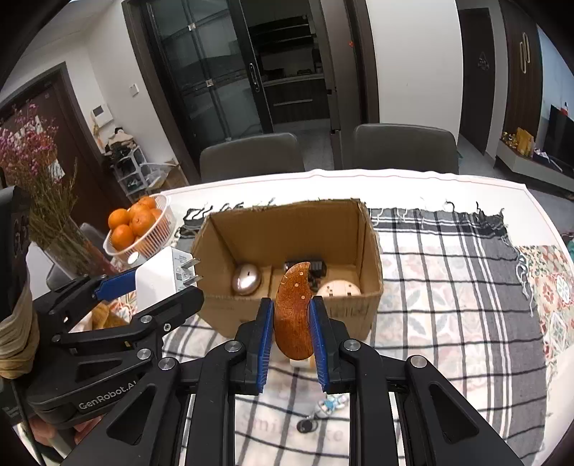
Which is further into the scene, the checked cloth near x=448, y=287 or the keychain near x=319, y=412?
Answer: checked cloth
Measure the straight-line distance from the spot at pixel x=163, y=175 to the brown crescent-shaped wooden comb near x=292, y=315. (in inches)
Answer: 72.8
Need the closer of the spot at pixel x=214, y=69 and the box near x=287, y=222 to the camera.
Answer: box near x=287, y=222
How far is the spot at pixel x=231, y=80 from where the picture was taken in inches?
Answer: 45.4
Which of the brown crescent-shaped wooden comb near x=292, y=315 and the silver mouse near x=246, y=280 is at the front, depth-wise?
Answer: brown crescent-shaped wooden comb
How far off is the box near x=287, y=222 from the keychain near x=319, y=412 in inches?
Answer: 10.7
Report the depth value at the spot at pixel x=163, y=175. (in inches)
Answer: 59.7
